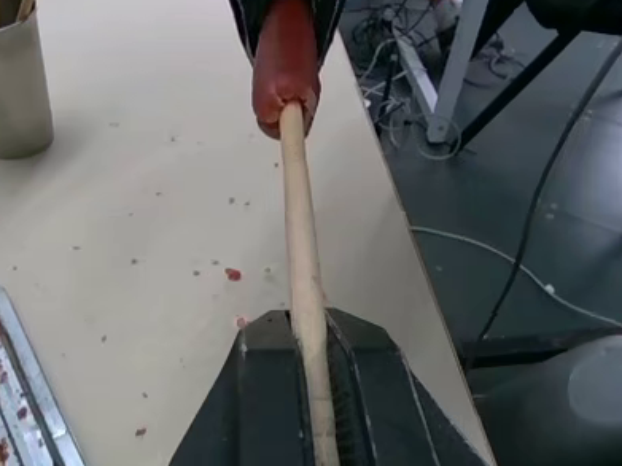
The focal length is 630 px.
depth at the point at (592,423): 434mm.
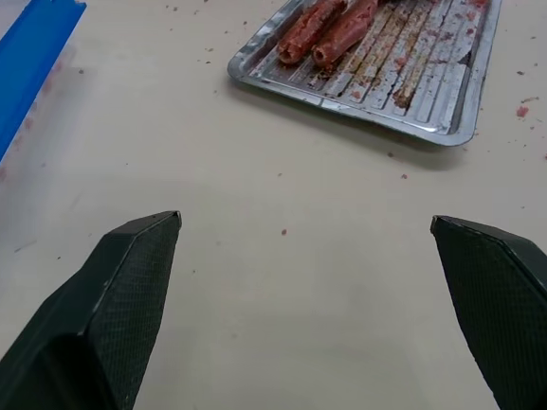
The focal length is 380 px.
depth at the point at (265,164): 178mm.
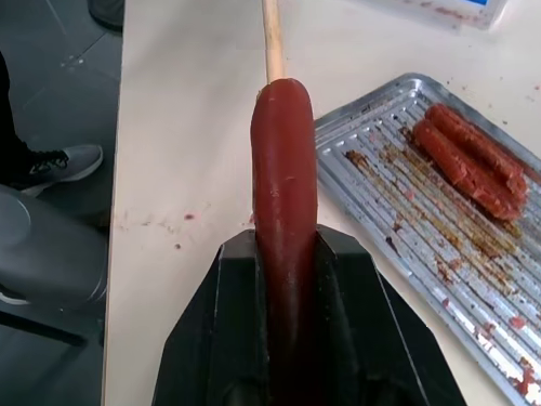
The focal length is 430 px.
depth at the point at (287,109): 97mm.
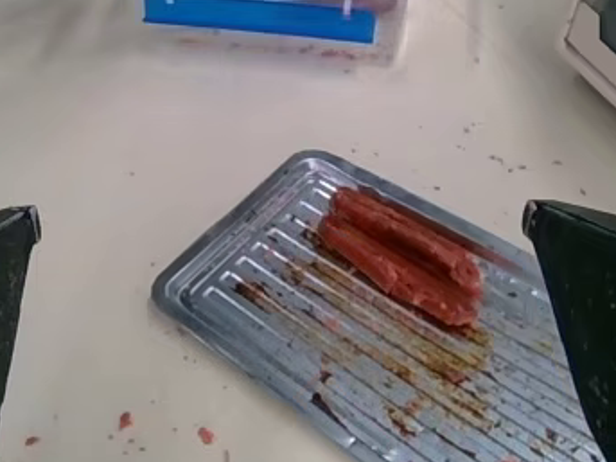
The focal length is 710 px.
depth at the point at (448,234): 363mm.
